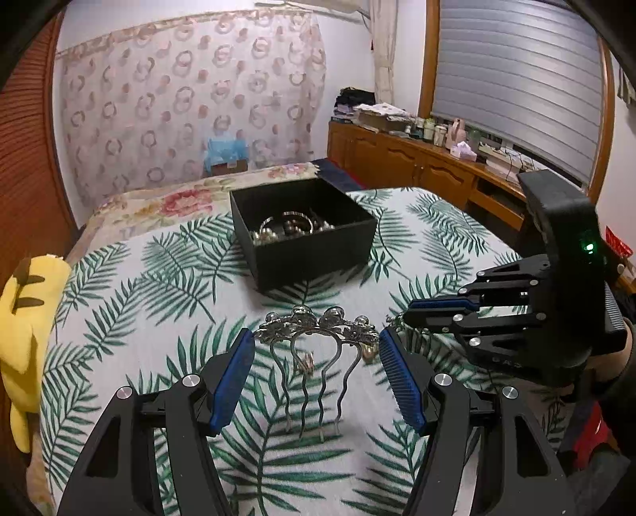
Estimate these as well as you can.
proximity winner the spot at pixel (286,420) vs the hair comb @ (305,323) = hair comb @ (305,323)
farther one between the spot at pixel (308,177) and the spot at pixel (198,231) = spot at pixel (308,177)
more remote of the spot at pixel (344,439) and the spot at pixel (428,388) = spot at pixel (344,439)
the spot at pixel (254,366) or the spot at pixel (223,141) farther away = spot at pixel (223,141)
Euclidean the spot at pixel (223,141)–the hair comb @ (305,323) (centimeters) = 209
